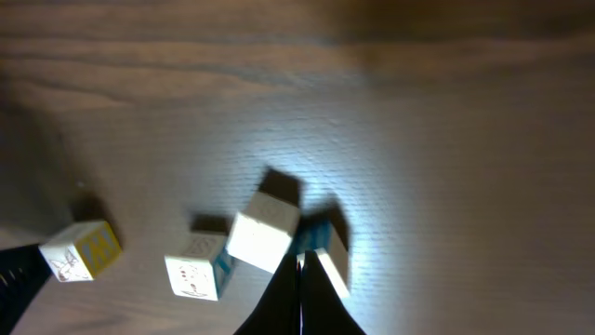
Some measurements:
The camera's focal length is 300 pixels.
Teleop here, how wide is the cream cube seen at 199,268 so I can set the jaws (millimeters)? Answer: 43 millimeters
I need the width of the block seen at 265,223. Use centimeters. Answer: 3.2 centimeters
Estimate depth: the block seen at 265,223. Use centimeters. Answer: 15.9 centimeters
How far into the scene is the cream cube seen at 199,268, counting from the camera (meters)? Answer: 0.180 meters
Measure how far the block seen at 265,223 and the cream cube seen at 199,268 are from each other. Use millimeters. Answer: 55 millimeters
